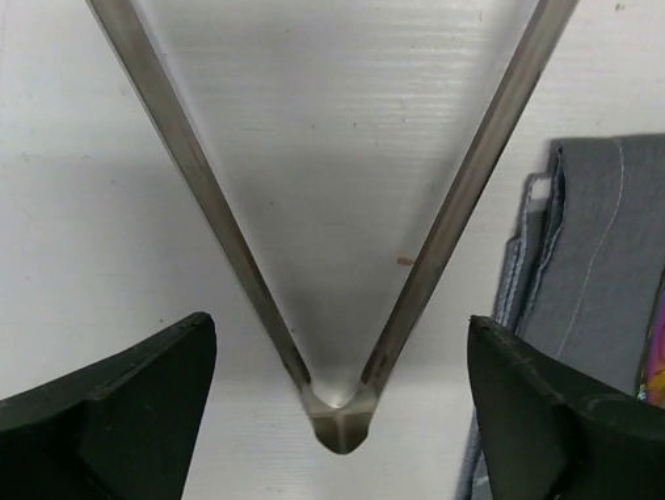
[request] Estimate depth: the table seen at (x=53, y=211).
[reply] 17.3 cm
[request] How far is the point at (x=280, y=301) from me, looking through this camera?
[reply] 19.2 cm
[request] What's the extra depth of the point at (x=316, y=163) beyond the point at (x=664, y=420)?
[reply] 9.5 cm
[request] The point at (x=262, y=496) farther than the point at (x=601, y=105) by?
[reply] 9.4 cm
